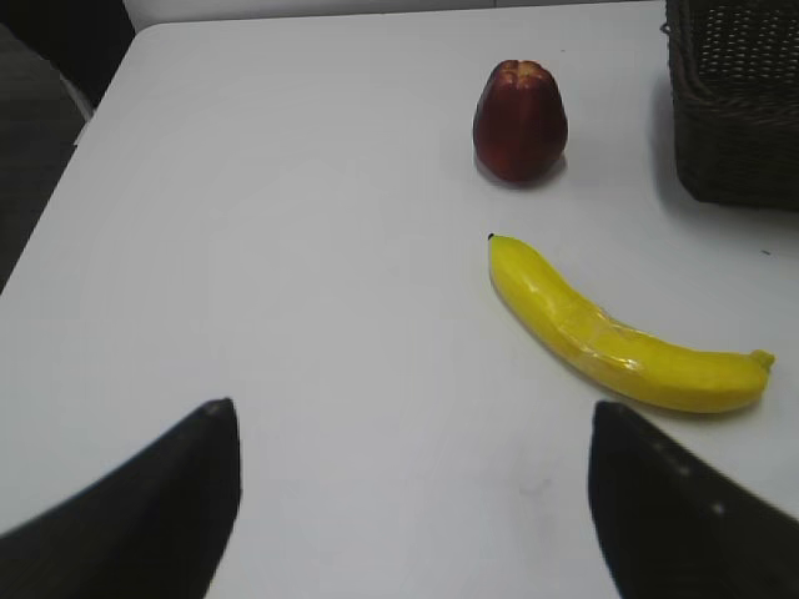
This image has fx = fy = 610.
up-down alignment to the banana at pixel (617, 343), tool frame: 9.4 cm down
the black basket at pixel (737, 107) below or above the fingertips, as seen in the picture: Above
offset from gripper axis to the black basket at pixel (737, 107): 21.1 cm to the right / 3.3 cm up
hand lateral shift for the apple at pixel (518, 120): 8.4 cm to the right
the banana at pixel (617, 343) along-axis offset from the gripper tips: 22.6 cm
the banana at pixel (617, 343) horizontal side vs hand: Right
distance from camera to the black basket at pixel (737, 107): 39.5 cm
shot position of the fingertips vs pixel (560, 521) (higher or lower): Higher
